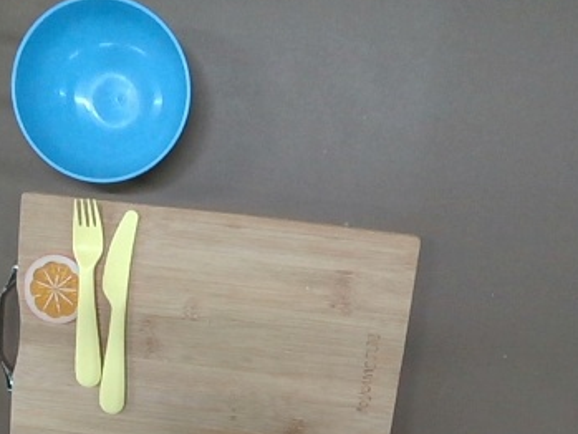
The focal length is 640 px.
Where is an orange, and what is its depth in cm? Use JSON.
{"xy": [50, 284], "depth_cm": 53.7}
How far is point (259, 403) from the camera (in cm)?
54.3
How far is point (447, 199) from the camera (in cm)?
52.1
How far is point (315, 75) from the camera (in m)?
0.512
